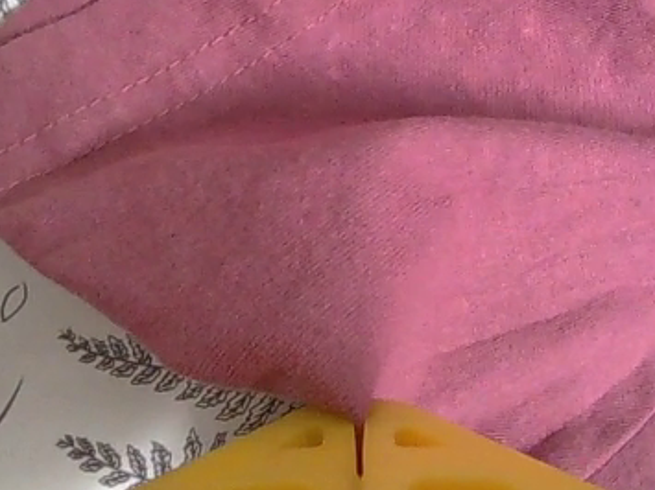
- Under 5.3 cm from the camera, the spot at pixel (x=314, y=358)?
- no
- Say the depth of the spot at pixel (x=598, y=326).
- I'd estimate 12.9 cm.
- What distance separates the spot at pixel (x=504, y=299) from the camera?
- That's 12.3 cm.
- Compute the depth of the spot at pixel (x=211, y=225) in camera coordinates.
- That's 10.5 cm.
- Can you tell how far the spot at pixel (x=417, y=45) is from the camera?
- Somewhere near 11.9 cm.
